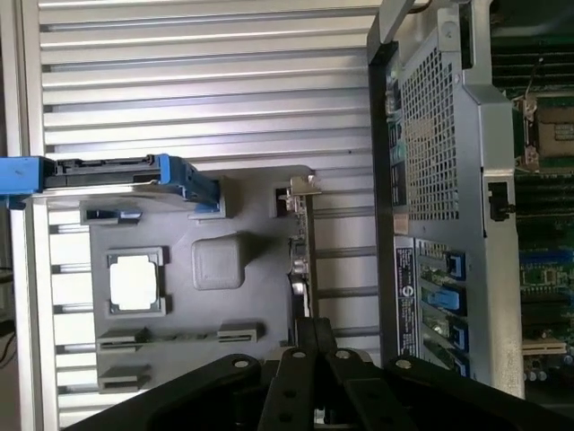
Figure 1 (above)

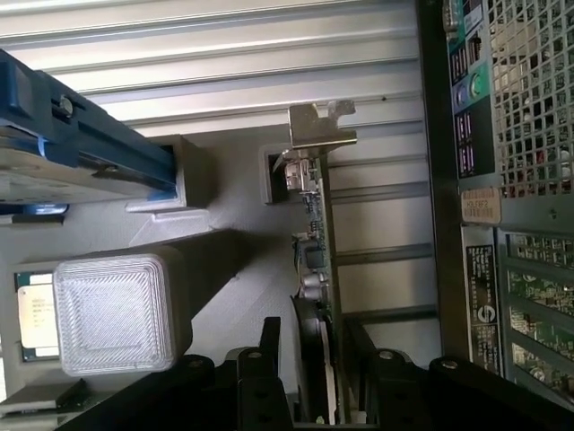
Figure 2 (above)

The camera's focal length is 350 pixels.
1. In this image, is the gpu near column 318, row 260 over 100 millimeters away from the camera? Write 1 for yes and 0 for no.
1
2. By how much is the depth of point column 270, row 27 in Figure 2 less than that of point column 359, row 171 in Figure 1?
122 millimeters
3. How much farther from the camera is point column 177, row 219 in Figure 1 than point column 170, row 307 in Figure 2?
256 millimeters
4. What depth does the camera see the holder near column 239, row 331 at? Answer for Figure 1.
roughly 315 millimeters
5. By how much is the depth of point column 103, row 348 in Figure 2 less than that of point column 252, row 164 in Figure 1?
268 millimeters
